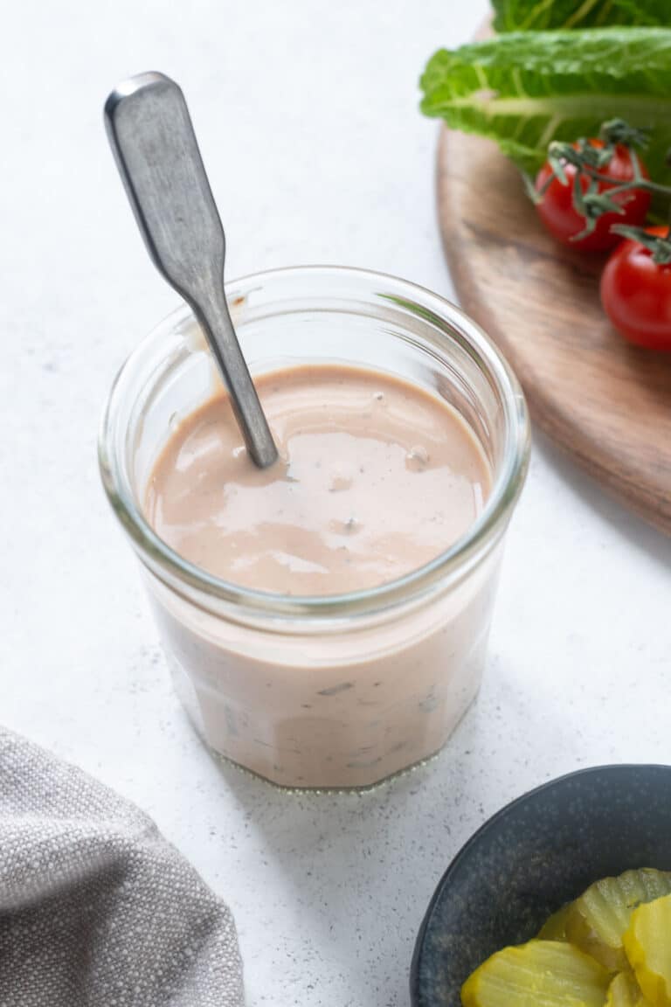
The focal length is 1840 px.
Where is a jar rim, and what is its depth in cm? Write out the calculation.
Pixel: (357, 598)
Opposite edges: (121, 523), (526, 408)
Span in pixels = √((526 - 121)² + (523 - 408)²) = 421 px
Physical span ≈ 8.0 cm
Distance from the camera = focal length × physical span / span in pixels = 1840 × 8.0 / 421 = 35.0 cm
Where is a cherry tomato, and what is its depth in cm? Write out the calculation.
Pixel: (572, 219)
Opposite edges: (543, 220), (648, 177)
Span in pixels = √((648 - 543)² + (220 - 177)²) = 113 px
Physical span ≈ 3.0 cm
Distance from the camera = focal length × physical span / span in pixels = 1840 × 3.0 / 113 = 48.8 cm
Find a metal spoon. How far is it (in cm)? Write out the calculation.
Pixel: (183, 227)
Opposite edges: (132, 77), (265, 466)
Span in pixels = √((265 - 132)² + (466 - 77)²) = 411 px
Physical span ≈ 7.4 cm
Distance from the camera = focal length × physical span / span in pixels = 1840 × 7.4 / 411 = 33.1 cm
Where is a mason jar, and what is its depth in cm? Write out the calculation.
Pixel: (349, 642)
Opposite edges: (317, 267), (329, 787)
Span in pixels = √((329 - 317)² + (787 - 267)²) = 520 px
Physical span ≈ 10.6 cm
Distance from the camera = focal length × physical span / span in pixels = 1840 × 10.6 / 520 = 37.5 cm
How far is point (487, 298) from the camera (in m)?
0.473
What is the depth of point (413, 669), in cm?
37.0
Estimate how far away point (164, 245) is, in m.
0.335
